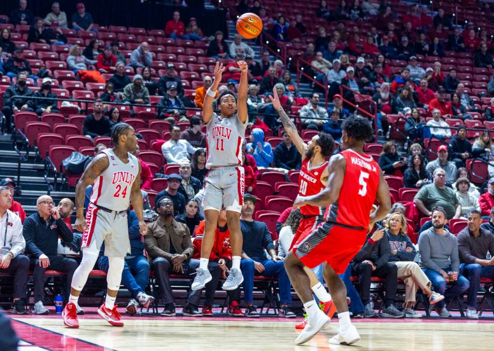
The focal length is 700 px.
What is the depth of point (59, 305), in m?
8.52
